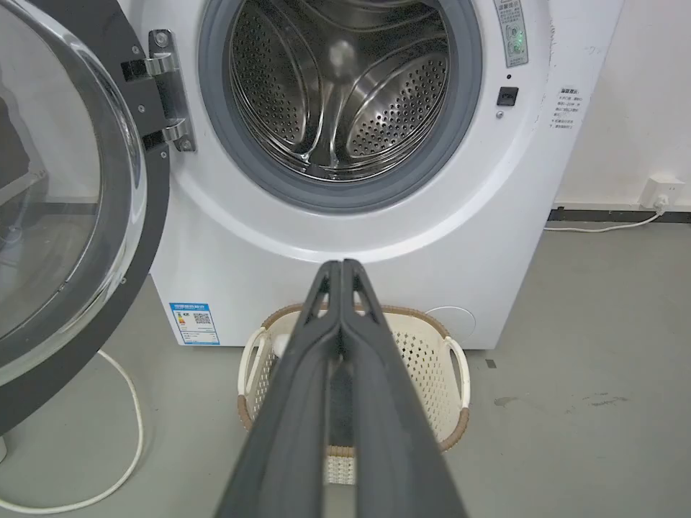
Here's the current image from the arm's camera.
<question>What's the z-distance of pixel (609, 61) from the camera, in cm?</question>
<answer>83.4</answer>
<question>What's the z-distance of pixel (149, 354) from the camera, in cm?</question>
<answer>69.2</answer>
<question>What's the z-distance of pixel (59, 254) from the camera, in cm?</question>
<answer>34.4</answer>
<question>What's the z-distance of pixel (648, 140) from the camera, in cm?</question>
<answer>95.4</answer>
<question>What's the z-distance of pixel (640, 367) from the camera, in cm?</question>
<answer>67.3</answer>
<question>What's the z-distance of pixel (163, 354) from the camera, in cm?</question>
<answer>69.1</answer>
